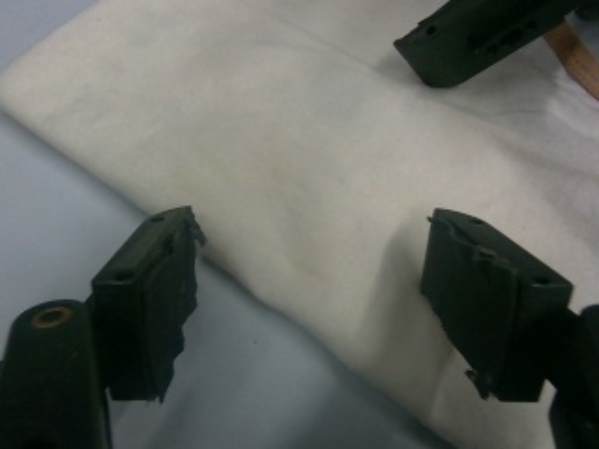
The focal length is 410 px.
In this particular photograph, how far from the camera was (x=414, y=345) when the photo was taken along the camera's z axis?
0.311 ft

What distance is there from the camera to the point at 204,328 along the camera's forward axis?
9.8cm

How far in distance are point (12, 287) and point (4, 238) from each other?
0.049ft

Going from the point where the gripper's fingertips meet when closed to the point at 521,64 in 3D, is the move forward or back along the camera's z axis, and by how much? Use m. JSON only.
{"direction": "forward", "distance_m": 0.020}

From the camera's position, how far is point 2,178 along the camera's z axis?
0.365 feet

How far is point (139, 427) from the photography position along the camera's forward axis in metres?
0.087

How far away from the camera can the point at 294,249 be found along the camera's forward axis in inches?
3.94

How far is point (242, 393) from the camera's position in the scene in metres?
0.092

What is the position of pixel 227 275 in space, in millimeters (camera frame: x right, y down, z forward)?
(-19, 13, 104)

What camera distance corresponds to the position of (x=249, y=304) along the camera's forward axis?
0.102 m

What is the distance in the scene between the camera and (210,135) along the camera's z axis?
0.113m

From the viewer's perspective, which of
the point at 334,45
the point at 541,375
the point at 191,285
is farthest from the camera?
the point at 334,45

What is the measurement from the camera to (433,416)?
91 mm

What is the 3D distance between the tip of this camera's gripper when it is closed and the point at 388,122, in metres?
0.045

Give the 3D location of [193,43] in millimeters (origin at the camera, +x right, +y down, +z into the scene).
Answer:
(-35, -59, 130)

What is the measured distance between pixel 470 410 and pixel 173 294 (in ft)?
0.219

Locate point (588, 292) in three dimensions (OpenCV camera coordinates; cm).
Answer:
(6.9, 1.6, 10.0)

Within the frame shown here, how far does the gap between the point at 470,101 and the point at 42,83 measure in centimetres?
12.9

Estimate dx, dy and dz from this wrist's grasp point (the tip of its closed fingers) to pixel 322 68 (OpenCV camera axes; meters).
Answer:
(0.005, -0.057, 0.015)

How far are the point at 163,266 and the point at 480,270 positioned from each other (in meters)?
0.054

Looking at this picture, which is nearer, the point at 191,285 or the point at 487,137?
the point at 191,285

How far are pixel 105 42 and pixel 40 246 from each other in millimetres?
68

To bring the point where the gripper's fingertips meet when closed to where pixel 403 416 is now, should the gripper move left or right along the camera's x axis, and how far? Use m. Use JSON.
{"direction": "right", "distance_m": 0.021}

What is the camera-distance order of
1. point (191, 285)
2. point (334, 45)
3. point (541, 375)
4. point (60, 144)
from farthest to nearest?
point (334, 45) > point (60, 144) > point (191, 285) > point (541, 375)

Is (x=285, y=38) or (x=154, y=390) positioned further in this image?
(x=285, y=38)

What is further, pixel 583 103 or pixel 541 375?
pixel 583 103
